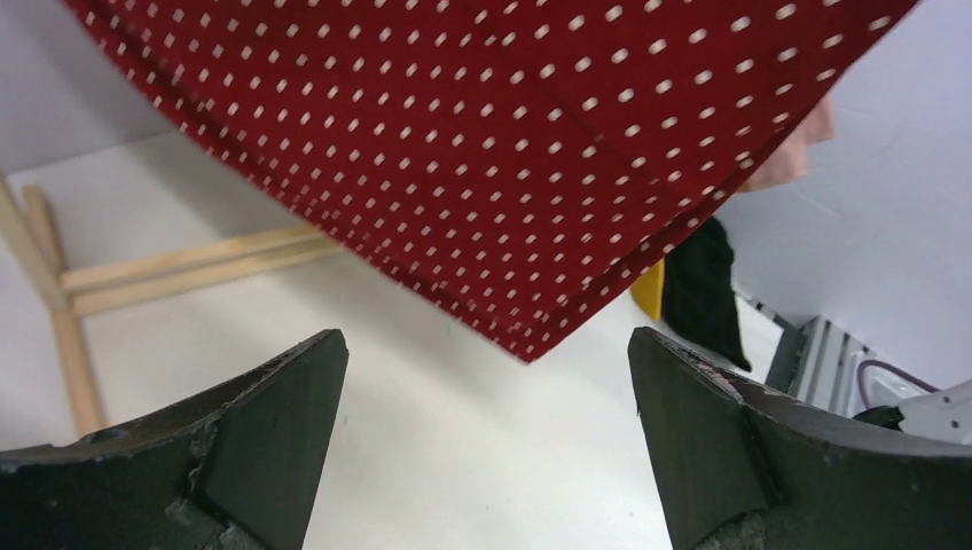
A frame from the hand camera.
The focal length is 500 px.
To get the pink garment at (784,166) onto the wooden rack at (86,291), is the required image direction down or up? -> down
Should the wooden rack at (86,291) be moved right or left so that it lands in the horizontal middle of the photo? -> right
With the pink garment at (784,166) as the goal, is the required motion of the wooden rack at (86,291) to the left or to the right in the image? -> right
